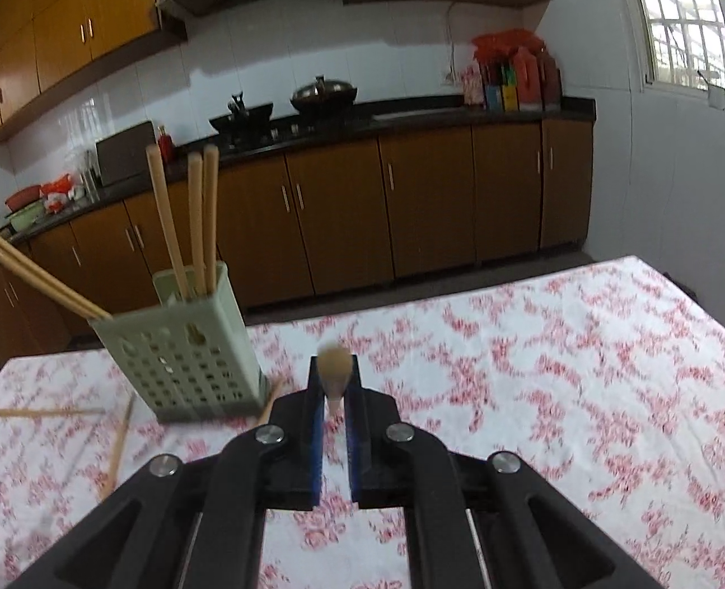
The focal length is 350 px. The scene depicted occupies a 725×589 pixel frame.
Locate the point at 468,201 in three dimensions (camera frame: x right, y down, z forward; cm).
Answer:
(49.3, -41.9, 148.7)

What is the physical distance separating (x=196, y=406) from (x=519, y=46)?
6.669 ft

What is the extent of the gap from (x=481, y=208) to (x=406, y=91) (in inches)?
32.44

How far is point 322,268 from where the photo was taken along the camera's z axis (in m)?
1.563

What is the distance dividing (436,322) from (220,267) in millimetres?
263

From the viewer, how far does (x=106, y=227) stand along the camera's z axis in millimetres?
1266

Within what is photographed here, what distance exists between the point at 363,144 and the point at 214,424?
124.7cm

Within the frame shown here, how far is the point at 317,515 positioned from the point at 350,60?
1.980m

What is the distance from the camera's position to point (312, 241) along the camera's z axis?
1.485m

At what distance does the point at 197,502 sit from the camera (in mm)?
63

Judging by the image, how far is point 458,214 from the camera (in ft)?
4.967

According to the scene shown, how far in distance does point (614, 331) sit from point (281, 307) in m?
1.518

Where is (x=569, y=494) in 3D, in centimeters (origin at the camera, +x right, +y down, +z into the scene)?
(16.7, 15.7, 20.1)

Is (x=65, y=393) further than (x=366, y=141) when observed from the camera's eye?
No

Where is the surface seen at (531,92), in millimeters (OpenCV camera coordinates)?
(910, -1036, 1411)

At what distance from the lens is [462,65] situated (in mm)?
1643

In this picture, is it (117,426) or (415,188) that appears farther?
(415,188)

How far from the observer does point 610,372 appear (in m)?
0.296

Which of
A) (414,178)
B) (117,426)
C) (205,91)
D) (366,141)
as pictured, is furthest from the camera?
(205,91)

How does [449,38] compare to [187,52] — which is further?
[449,38]

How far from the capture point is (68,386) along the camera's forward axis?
0.355 meters

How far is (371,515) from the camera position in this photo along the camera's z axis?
0.728ft

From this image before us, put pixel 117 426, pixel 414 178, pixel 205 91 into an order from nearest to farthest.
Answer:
1. pixel 117 426
2. pixel 414 178
3. pixel 205 91
